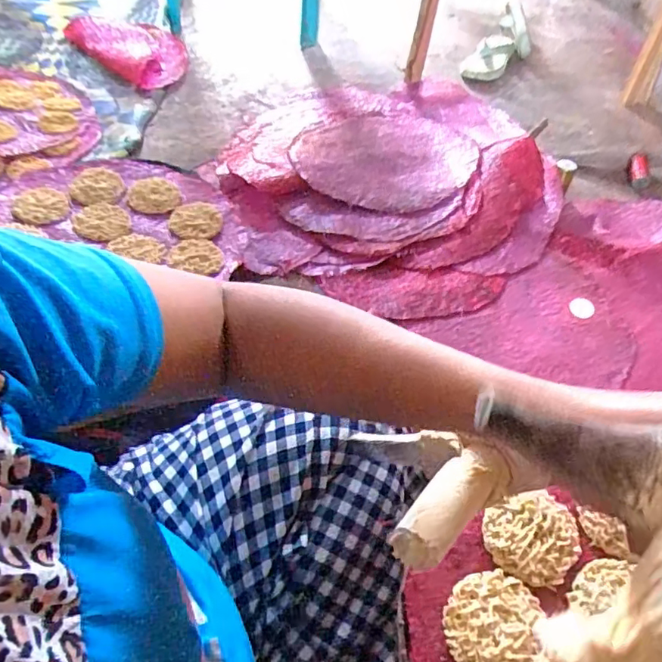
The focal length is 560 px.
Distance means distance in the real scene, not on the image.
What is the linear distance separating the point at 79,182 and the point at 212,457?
1.769 ft

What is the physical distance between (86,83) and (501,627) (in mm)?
1306

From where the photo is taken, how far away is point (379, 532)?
20.01 inches

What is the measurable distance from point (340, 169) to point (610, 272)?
50.6 cm

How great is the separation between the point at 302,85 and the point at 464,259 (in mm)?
648

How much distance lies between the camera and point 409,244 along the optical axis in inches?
38.21

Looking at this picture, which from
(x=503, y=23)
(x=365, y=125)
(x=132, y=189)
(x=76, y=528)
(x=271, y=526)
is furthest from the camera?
(x=503, y=23)

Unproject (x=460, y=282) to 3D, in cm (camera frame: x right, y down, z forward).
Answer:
(21.6, -8.1, 93.8)

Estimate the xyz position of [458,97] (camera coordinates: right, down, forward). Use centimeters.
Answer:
(30.5, -55.8, 134.7)

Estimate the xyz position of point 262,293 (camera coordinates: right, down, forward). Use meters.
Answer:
(-0.044, -0.024, 0.362)

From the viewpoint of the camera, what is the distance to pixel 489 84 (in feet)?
4.648

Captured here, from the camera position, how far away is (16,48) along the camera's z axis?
1.292 meters

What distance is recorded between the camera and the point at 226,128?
4.056 ft

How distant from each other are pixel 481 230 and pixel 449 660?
0.737 m

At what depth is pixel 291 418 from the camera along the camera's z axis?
0.537 metres

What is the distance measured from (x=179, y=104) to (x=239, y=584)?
1.067 metres

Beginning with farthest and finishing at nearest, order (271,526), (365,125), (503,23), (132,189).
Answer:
1. (503,23)
2. (365,125)
3. (132,189)
4. (271,526)

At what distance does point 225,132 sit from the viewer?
1227mm

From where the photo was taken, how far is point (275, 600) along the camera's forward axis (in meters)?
0.483

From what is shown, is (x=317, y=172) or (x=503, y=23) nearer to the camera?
(x=317, y=172)

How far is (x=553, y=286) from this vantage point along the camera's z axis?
938 mm

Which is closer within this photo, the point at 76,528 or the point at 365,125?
the point at 76,528

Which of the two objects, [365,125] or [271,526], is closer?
[271,526]
